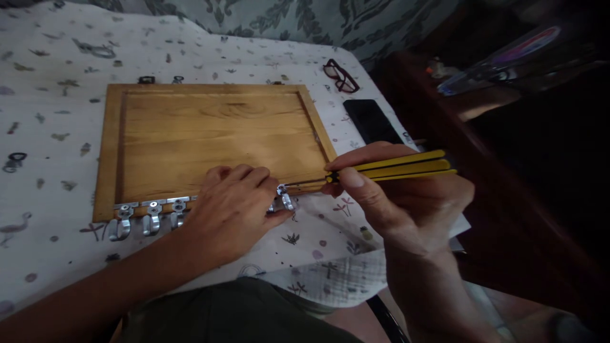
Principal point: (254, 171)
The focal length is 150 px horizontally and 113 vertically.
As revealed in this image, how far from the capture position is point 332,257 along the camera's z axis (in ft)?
0.687

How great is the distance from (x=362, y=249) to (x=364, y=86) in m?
0.478

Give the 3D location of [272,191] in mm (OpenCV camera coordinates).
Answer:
(17, 26, 144)

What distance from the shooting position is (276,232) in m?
0.209

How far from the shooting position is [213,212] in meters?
0.132

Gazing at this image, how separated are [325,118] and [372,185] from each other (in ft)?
0.862

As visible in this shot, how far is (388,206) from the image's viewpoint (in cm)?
10.5

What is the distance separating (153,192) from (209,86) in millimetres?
252

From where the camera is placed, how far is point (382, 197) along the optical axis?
0.105 m

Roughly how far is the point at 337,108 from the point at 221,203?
353 millimetres

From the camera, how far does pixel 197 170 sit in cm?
21.7

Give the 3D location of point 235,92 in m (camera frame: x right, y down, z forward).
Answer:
(-0.035, -0.193, 0.278)

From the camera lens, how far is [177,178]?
0.210 meters

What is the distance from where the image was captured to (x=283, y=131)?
0.866 feet

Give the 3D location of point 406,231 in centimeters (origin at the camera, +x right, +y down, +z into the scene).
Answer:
(10.6, 5.6, 10.5)

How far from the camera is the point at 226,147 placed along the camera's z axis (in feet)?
0.778

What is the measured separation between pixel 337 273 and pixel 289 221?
246mm

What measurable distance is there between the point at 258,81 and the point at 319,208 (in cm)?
34.5
